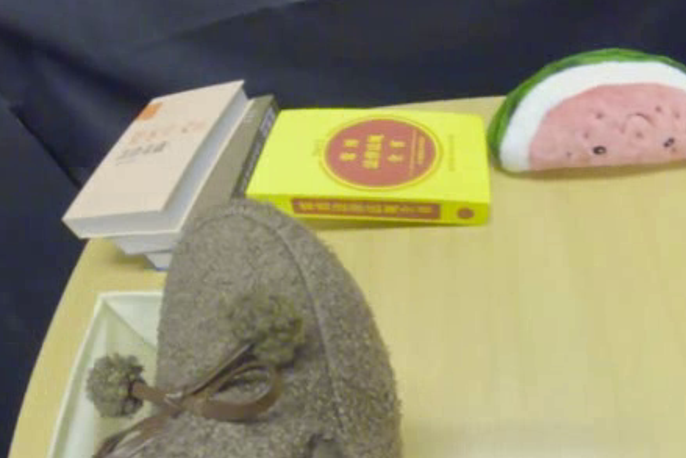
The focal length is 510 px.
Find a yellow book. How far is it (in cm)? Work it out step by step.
Pixel: (363, 164)
Edge pixels: (258, 160), (487, 169)
Apparent size = √((487 − 258)² + (169 − 160)²) = 229 px
Real size ≈ 26.5 cm
Depth = focal length × real size ÷ apparent size = 510 × 26.5 ÷ 229 = 59.0 cm
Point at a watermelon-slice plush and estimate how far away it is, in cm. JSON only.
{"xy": [613, 110], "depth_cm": 49.8}
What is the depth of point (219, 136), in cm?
58.3
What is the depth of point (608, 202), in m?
0.557
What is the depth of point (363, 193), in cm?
52.5
